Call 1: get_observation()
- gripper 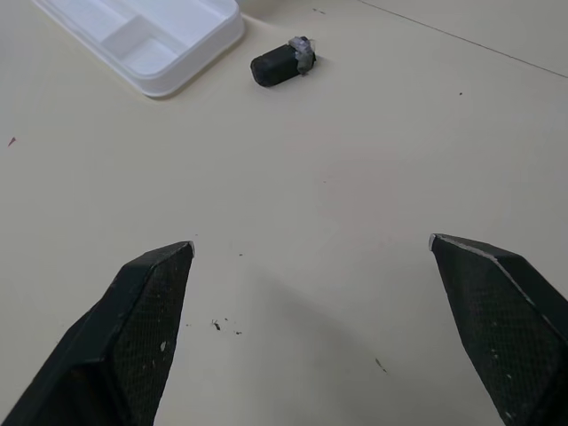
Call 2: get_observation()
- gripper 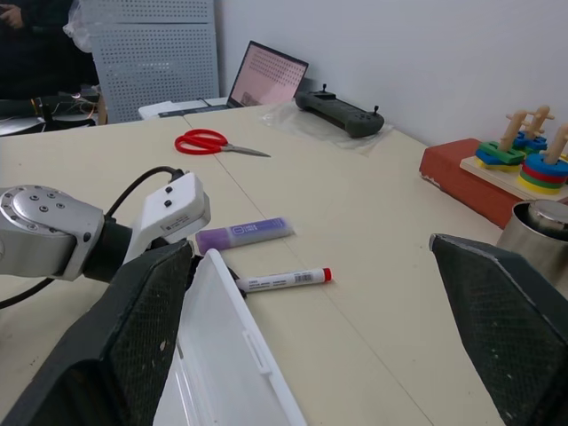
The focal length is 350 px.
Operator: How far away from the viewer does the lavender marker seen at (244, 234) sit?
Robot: 0.416 m
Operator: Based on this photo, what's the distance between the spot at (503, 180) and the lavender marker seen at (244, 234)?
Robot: 0.354 m
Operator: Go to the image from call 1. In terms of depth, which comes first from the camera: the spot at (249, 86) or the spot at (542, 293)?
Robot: the spot at (542, 293)
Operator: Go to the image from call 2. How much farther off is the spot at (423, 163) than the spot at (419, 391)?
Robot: 0.287 m
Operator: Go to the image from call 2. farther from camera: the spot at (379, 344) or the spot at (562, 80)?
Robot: the spot at (562, 80)
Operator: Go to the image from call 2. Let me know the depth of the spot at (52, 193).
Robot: 0.274 m
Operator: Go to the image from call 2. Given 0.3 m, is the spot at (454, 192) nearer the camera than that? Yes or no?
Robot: no
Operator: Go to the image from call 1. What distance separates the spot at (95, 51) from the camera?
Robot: 0.255 m
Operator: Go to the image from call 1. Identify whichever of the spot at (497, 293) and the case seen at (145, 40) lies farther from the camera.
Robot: the case seen at (145, 40)
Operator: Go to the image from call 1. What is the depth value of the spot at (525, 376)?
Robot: 0.063 m
